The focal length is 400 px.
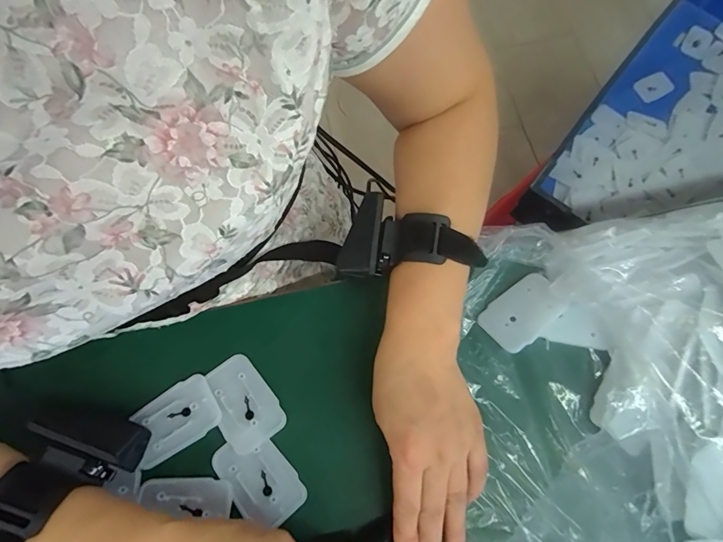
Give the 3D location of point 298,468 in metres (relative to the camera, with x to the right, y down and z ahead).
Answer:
(-0.047, 0.149, 0.302)

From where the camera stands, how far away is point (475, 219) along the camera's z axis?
0.989 feet

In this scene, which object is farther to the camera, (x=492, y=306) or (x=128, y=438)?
(x=492, y=306)

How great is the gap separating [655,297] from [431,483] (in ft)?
0.695

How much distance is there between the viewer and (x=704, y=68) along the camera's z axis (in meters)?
0.698

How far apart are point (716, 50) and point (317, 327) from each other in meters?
0.881

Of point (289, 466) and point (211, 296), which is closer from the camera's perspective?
point (289, 466)

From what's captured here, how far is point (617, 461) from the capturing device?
0.289 metres

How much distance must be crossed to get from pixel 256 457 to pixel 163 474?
2.70 inches

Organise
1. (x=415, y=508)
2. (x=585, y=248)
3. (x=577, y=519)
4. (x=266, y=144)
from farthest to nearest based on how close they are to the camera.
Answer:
(x=585, y=248), (x=577, y=519), (x=415, y=508), (x=266, y=144)

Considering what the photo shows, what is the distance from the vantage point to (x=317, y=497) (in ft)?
0.964

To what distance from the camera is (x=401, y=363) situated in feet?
0.872

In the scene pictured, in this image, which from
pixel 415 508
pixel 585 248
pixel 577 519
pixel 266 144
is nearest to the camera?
pixel 266 144

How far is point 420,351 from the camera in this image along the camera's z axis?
0.874ft

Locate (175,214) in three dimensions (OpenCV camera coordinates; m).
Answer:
(-0.087, -0.027, 0.191)

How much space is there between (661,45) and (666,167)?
0.892 feet

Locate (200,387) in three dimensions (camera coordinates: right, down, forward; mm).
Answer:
(-125, 91, 315)

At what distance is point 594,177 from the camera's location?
2.065ft

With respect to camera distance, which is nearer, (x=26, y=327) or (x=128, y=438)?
(x=26, y=327)

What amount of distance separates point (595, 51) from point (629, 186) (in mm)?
947

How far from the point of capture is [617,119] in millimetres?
676

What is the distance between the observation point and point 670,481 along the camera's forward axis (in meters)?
0.274

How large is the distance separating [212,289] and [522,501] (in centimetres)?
28.8
